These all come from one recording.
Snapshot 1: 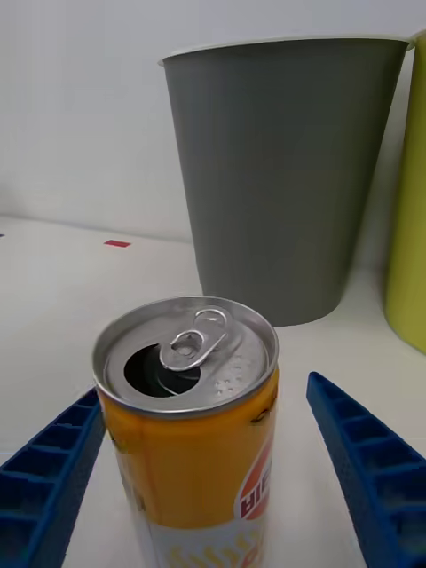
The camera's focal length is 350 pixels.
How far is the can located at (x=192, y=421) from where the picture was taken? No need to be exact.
about 76 mm
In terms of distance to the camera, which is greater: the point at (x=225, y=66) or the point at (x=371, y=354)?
the point at (x=371, y=354)
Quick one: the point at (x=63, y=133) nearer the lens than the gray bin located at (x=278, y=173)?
no
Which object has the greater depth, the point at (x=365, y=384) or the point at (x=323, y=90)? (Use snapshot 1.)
the point at (x=365, y=384)
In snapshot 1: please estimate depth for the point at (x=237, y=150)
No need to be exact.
about 258 mm
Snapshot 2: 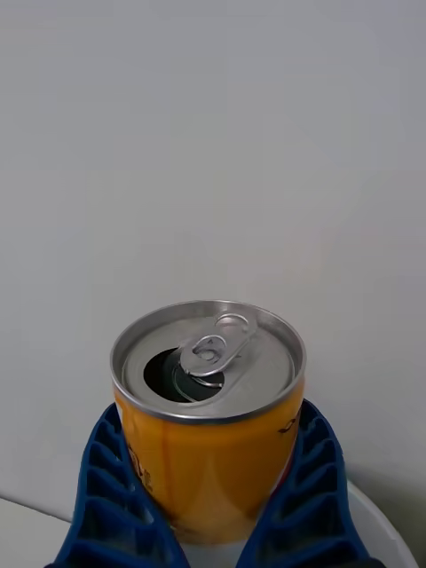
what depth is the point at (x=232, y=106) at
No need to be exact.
about 198 mm
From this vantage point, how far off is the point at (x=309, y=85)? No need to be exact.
about 182 mm
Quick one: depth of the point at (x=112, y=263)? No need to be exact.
about 268 mm
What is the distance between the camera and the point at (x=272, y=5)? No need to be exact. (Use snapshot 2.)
about 177 mm
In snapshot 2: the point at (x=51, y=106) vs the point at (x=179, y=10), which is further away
the point at (x=51, y=106)
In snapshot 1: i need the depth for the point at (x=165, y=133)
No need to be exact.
about 486 mm
